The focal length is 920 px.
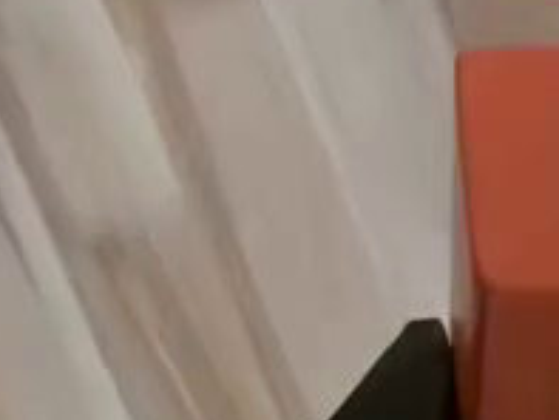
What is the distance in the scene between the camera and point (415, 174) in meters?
0.26

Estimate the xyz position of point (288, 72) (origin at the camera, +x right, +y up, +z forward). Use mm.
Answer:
(3, 39, 265)

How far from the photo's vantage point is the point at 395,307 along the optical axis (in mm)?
267

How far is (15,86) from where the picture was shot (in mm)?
286

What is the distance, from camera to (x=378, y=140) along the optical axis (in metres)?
0.26

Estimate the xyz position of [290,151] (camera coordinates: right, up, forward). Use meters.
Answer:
(0.004, 0.017, 0.268)

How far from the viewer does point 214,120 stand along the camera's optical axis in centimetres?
27.3

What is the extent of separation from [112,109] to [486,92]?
0.698 feet

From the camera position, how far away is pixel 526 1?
0.25 m

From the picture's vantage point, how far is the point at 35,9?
0.28m

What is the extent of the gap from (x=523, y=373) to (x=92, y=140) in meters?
0.23

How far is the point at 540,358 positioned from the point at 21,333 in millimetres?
250

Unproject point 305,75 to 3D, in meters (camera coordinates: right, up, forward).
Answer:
(0.008, 0.038, 0.264)

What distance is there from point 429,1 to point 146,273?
0.12m

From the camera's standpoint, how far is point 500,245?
0.07 m

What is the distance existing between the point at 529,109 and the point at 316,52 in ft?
0.62

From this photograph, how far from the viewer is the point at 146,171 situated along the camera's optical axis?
28.0cm

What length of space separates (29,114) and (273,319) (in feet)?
0.31
